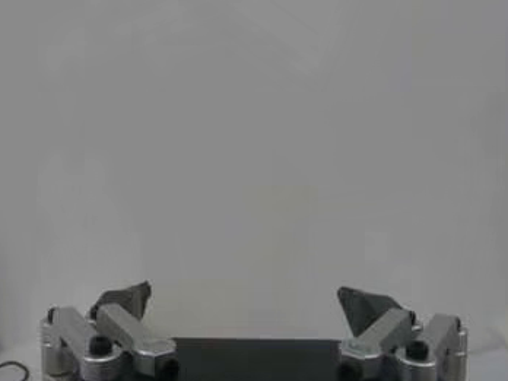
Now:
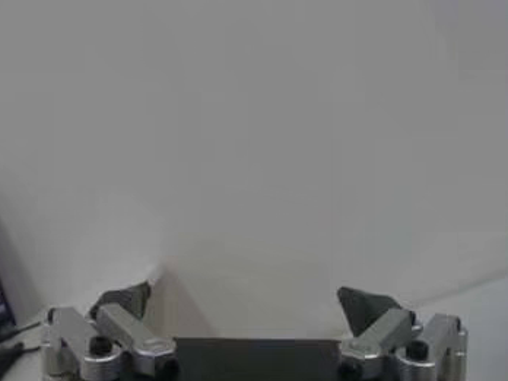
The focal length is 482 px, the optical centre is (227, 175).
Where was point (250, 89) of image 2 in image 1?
[228, 149]
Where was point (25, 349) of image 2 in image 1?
out of view
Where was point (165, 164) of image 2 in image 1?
[138, 214]
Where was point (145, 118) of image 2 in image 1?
[122, 167]
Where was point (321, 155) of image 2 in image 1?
[293, 220]
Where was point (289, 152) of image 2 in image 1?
[262, 214]
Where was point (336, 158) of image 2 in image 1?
[307, 224]
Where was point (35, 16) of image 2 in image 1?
[23, 57]
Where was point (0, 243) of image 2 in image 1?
out of view
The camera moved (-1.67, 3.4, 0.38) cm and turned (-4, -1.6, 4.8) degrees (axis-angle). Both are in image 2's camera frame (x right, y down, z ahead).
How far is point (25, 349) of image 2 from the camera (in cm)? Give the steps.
In image 1: out of view, so can't triangulate
Depth ~ 57.9 cm
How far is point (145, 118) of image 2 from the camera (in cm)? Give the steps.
In image 1: (122, 167)
Lens distortion: small
Without the rotation = (122, 167) rotated by (4, 1.6, -4.8) degrees = (134, 142)
Disparity in y = 142 - 118 = 24 px
Pixels from centre = 142 - 175 = -33 px
Depth = (focal length * move down - pixels from centre * move ahead) / disparity = (482 * 3.4 - (-33) * 0.38) / 24 = (1638.8 - (-12.54)) / 24 = 1651.34 / 24 = 68.8 cm
